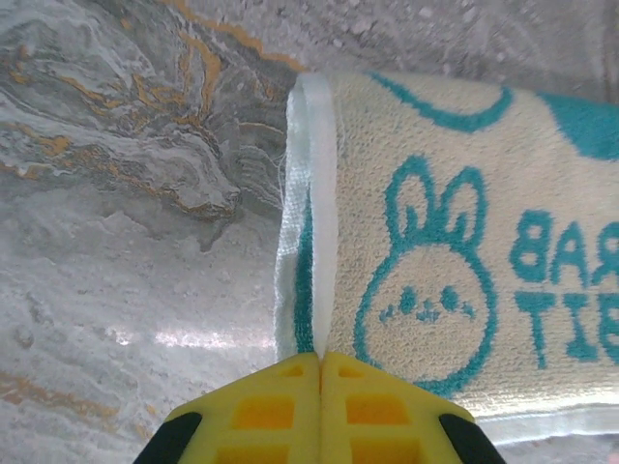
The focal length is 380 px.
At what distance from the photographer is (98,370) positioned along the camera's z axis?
0.416 feet

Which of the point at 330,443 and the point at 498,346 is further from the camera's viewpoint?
the point at 498,346

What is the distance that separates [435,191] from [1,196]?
125mm

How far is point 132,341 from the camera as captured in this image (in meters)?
0.127

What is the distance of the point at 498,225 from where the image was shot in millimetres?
116

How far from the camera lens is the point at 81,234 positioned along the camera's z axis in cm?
11.5

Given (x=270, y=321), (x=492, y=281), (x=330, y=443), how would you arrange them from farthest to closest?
(x=270, y=321) → (x=492, y=281) → (x=330, y=443)

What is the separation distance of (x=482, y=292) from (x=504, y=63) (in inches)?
3.20

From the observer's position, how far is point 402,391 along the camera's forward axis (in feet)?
0.234

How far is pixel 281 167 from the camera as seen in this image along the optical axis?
4.89 inches

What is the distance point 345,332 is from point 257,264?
4.3 cm

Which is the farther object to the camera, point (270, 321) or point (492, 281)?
point (270, 321)

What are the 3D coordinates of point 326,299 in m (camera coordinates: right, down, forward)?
(0.003, 0.016, 0.091)

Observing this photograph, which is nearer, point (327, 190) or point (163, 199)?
point (327, 190)

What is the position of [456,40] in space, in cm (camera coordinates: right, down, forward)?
(4.8, -6.5, 12.6)

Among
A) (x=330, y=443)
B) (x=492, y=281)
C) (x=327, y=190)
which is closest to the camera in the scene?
(x=330, y=443)

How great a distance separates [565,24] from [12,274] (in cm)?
20.1

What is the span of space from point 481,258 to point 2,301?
0.147 metres

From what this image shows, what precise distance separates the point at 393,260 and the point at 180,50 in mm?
86

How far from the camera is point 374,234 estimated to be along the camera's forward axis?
0.341 feet

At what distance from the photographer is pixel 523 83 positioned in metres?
0.135

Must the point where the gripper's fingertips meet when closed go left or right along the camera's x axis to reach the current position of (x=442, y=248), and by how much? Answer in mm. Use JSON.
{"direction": "right", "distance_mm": 36}

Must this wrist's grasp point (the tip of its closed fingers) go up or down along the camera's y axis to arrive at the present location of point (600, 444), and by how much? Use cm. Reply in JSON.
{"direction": "down", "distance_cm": 7.3}

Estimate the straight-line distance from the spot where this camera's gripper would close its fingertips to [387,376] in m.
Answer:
0.022

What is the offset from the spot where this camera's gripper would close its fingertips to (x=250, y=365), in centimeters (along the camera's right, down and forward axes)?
(-2.5, 1.4, 4.6)

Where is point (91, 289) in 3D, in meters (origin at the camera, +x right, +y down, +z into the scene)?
(-0.071, 0.018, 0.120)

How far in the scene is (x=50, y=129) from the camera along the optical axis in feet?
0.351
